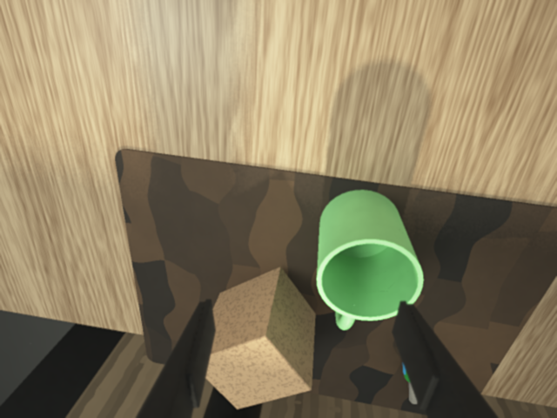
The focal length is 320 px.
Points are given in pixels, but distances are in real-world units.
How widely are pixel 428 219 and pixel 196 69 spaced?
22.3 cm

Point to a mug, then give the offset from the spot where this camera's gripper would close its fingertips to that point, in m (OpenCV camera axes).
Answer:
(365, 266), offset (0.066, 0.009, 0.153)

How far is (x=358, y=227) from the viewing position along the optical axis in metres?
0.212

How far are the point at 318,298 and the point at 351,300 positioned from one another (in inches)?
3.46

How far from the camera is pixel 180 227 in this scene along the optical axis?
1.008 feet

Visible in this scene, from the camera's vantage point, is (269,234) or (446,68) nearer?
(446,68)

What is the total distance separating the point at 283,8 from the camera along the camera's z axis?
0.702ft

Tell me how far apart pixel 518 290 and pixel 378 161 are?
180mm

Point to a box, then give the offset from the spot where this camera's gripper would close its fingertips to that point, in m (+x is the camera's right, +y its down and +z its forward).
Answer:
(262, 341), offset (-0.022, 0.059, 0.117)

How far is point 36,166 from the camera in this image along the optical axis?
0.301 meters

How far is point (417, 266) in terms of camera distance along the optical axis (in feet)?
0.659

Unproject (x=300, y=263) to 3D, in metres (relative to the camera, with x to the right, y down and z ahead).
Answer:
(0.021, 0.053, 0.307)

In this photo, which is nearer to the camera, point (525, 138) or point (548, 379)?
point (525, 138)

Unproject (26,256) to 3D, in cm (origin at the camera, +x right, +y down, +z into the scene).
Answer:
(-28.6, 5.4, 35.9)

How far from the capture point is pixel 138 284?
1.152 feet

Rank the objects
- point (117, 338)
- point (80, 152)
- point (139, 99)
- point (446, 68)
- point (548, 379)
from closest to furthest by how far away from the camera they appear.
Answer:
point (446, 68) < point (139, 99) < point (80, 152) < point (548, 379) < point (117, 338)

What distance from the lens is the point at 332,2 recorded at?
20.9cm

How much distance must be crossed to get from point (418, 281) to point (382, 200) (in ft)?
0.233

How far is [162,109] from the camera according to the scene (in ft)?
0.847
